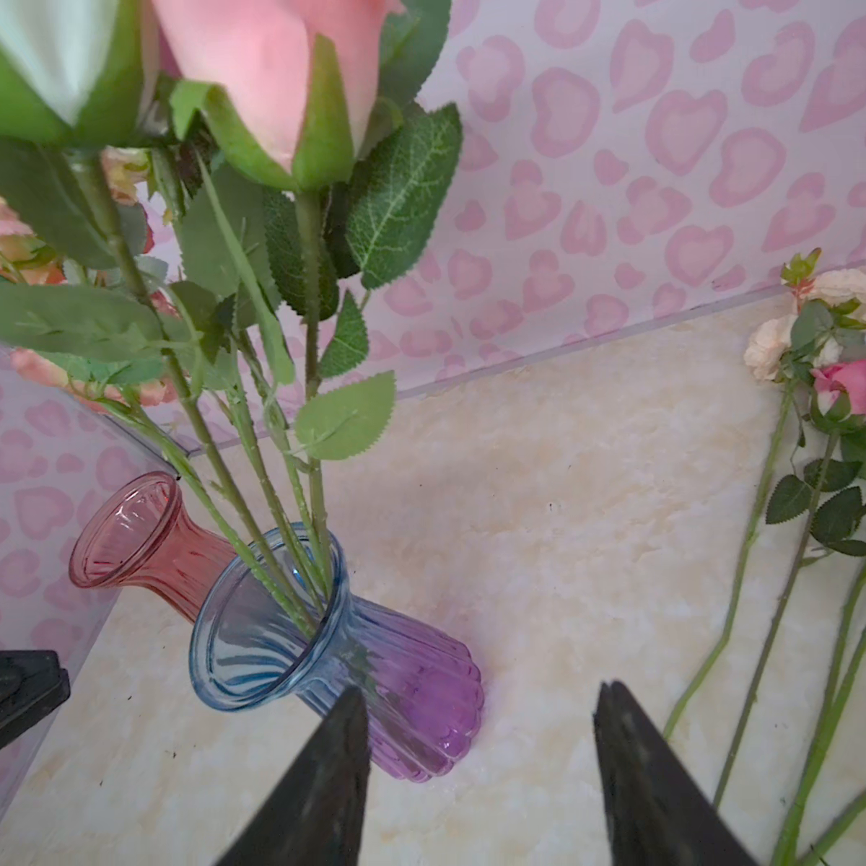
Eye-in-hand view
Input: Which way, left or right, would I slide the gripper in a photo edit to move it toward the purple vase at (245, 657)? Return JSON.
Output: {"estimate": "left"}
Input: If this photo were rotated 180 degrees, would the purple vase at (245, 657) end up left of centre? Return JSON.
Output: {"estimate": "no"}
